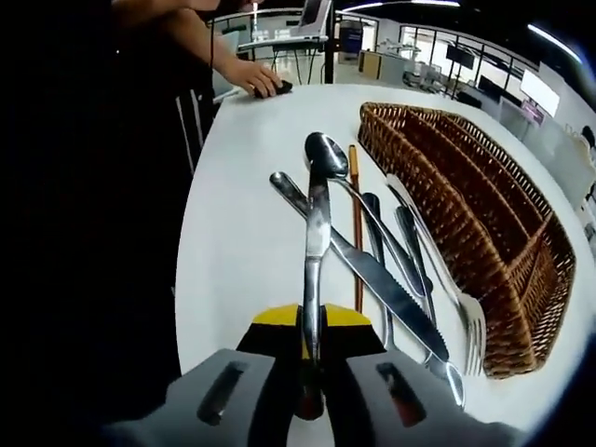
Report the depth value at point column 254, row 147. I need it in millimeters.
Looks like 242 mm.
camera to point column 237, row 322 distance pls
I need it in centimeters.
Close to 11 cm.
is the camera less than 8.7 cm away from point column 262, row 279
no
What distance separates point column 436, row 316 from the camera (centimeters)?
11 cm.
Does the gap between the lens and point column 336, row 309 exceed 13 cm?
no
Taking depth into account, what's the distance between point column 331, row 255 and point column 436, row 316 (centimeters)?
Just about 10 cm.
